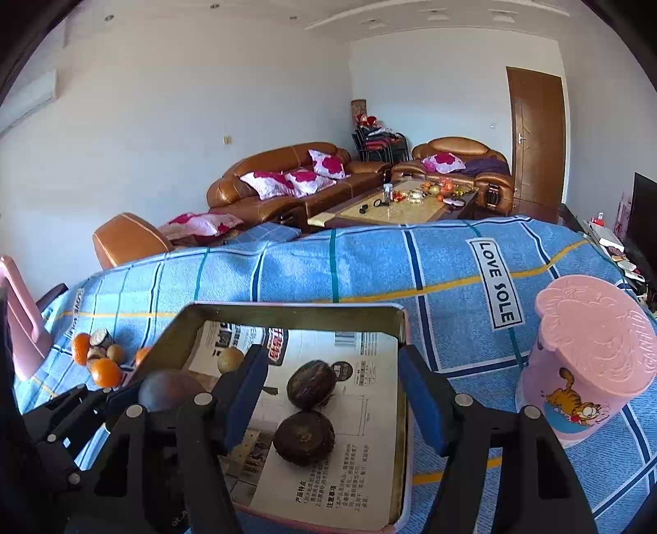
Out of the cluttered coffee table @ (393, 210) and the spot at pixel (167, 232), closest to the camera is the spot at pixel (167, 232).
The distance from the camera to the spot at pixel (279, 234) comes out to 1.338 m.
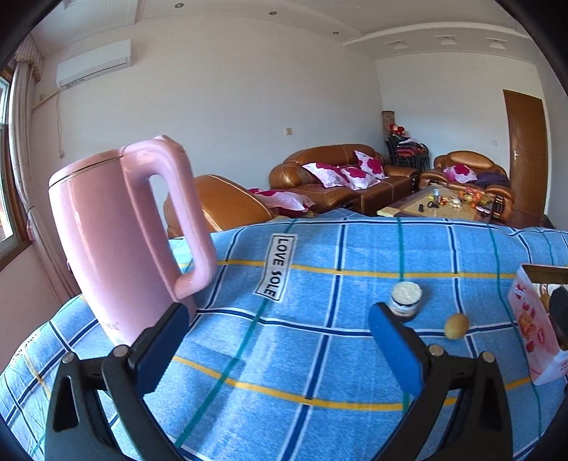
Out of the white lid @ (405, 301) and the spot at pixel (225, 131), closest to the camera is the white lid @ (405, 301).
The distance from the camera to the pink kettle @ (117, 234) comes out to 0.161 m.
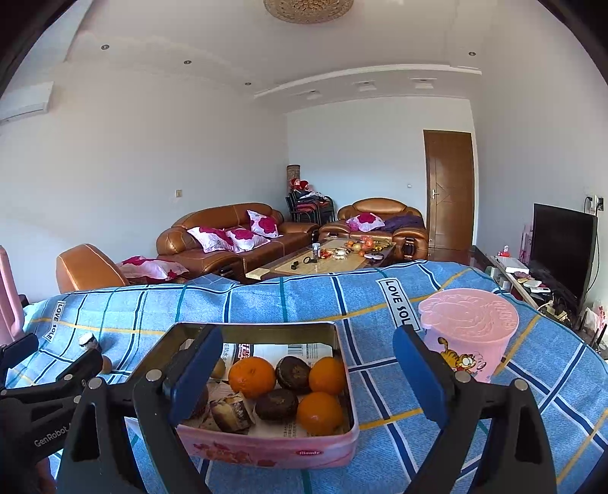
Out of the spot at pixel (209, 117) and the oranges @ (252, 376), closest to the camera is the oranges @ (252, 376).
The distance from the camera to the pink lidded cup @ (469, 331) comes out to 0.152 m.
